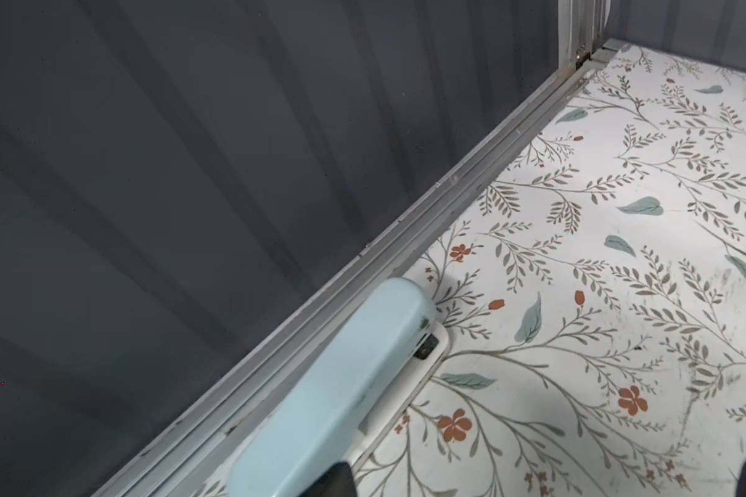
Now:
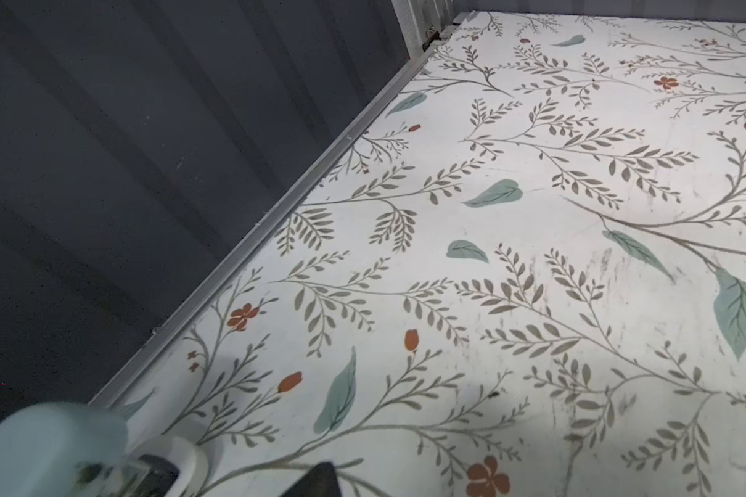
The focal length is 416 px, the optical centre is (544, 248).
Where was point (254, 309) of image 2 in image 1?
[467, 249]
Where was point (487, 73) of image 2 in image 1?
[638, 103]
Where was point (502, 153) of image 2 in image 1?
[648, 175]
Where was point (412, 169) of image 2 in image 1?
[577, 171]
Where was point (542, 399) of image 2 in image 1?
[672, 360]
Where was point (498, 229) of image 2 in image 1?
[643, 234]
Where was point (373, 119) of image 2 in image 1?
[545, 124]
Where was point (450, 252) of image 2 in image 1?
[607, 243]
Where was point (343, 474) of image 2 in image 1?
[536, 371]
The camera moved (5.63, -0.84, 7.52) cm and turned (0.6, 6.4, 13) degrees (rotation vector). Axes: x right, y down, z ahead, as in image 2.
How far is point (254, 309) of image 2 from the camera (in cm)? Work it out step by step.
Same point in image 1: (467, 249)
Lens distortion: small
Corrected for the turn = (467, 249) rotated by (-0.6, -6.4, -13) degrees = (421, 277)
Disparity in x = 421 - 254 = 167 px
Pixels from centre = 421 - 544 = -123 px
Depth = (focal length * move right - pixels from centre * move ahead) / disparity = (416 * 5.63 - (-123) * 7.52) / 167 = (2342.08 - (-924.96)) / 167 = 3267.04 / 167 = 19.6 cm
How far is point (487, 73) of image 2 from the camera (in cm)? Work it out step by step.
Same point in image 1: (638, 103)
Lens distortion: small, but non-square pixels can throw off triangulation
Depth by eye ~ 31.1 cm
